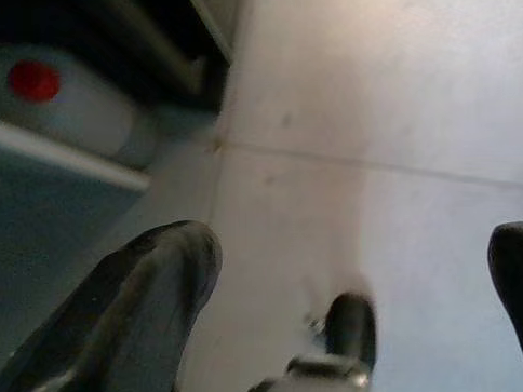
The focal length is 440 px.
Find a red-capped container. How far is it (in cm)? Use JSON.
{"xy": [72, 102], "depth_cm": 50.4}
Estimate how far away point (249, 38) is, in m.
0.71
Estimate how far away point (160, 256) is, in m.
0.08
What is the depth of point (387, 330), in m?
0.63
